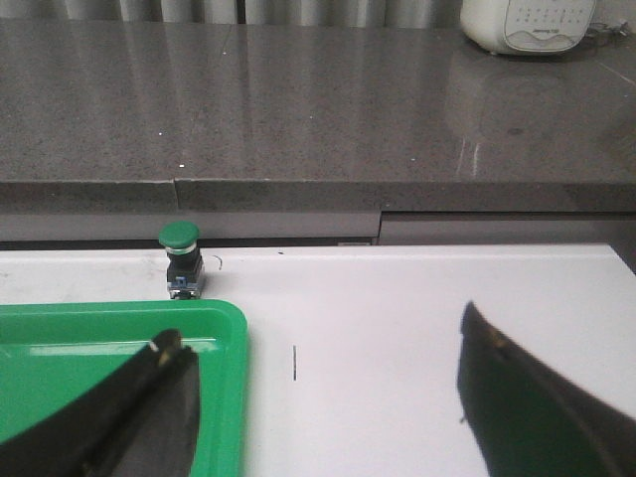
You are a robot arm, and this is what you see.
The forward offset of the green button from the gripper's fingertips along the gripper's axis is 34 centimetres.
Measured against the claw, the green button lies left.
